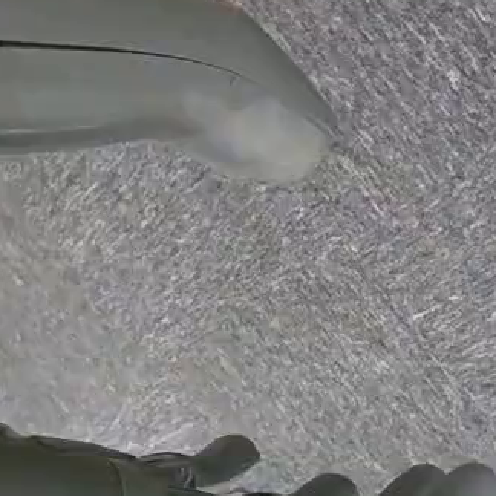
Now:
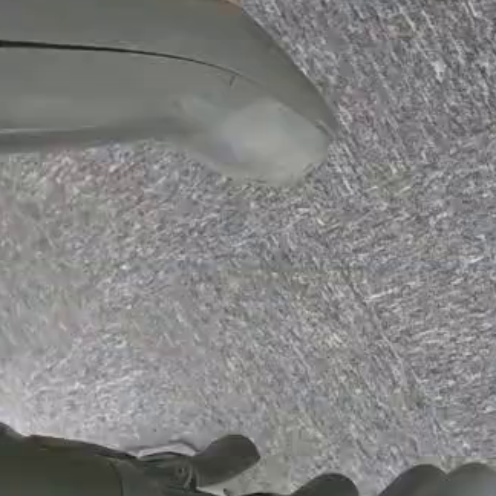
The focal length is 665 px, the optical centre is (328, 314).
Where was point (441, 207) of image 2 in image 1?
[474, 216]
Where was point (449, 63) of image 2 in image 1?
[463, 71]
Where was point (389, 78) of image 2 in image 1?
[405, 95]
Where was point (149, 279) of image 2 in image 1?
[190, 329]
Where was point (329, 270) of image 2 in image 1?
[368, 296]
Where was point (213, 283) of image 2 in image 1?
[254, 325]
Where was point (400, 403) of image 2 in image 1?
[457, 423]
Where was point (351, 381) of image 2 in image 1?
[404, 407]
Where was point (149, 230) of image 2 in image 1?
[185, 280]
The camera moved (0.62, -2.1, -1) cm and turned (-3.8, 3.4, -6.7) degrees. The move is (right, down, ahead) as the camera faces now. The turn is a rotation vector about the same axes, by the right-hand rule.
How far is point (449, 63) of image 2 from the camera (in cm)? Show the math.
In image 1: (463, 71)
Lens distortion: small
Corrected for the turn = (463, 71) rotated by (3.8, -3.4, 6.7) degrees = (456, 39)
Disparity in y = 39 - 63 = -24 px
Pixels from centre = 39 - 314 = -275 px
Depth = (focal length * move down - pixels from centre * move ahead) / disparity = (665 * (-2.1) - (-275) * (-1)) / (-24) = (-1396.5 - 275) / (-24) = -1671.5 / (-24) = 69.6 cm
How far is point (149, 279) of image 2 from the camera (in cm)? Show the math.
In image 1: (190, 329)
Lens distortion: small
Corrected for the turn = (190, 329) rotated by (3.8, -3.4, 6.7) degrees = (150, 266)
Disparity in y = 266 - 279 = -13 px
Pixels from centre = 266 - 314 = -48 px
Depth = (focal length * move down - pixels from centre * move ahead) / disparity = (665 * (-2.1) - (-48) * (-1)) / (-13) = (-1396.5 - 48) / (-13) = -1444.5 / (-13) = 111.1 cm
